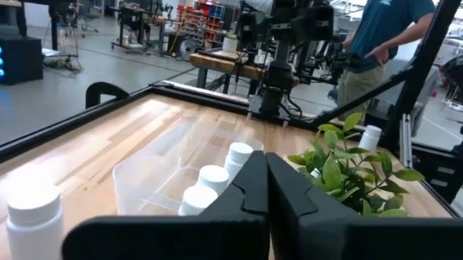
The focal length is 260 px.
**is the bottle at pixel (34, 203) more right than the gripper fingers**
nope

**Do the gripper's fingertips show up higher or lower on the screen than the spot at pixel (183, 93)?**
lower

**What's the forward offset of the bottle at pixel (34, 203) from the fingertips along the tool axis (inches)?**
3.2 in

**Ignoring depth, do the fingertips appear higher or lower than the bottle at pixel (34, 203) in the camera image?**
higher

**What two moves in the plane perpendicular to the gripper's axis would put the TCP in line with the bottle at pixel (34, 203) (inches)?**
7.5 in to the left, 3.3 in down

